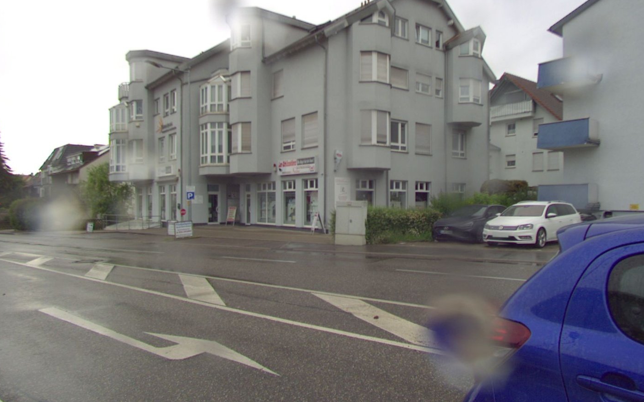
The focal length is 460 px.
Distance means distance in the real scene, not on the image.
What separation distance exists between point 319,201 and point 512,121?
81.1 feet

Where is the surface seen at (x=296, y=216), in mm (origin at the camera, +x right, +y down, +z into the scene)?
(-1354, 770, 24129)

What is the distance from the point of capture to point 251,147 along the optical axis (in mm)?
25559

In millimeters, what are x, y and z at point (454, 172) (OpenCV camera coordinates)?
(8105, -1693, 27927)

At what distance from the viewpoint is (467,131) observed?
2874 centimetres

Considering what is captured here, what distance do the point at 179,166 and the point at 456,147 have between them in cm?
1868

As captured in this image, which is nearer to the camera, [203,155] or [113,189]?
[203,155]

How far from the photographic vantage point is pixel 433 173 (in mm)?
26683

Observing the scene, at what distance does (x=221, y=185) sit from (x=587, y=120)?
20.8 metres

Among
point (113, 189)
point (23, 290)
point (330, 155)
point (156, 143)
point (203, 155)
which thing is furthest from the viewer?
point (113, 189)

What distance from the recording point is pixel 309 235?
22.5 meters

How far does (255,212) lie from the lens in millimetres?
27748

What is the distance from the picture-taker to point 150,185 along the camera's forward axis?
1319 inches

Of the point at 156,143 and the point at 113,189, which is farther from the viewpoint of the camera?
the point at 113,189

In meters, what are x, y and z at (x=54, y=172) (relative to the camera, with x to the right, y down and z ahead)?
(-42.09, -4.37, 72.03)

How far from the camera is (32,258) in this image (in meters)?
15.1

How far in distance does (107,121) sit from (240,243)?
2190 cm

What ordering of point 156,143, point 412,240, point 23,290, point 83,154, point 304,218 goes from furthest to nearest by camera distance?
point 83,154
point 156,143
point 304,218
point 412,240
point 23,290

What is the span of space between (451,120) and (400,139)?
4.14 metres

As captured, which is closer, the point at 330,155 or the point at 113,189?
the point at 330,155

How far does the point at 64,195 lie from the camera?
154 ft

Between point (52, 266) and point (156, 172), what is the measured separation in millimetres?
20221

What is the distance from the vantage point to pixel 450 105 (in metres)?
27.2
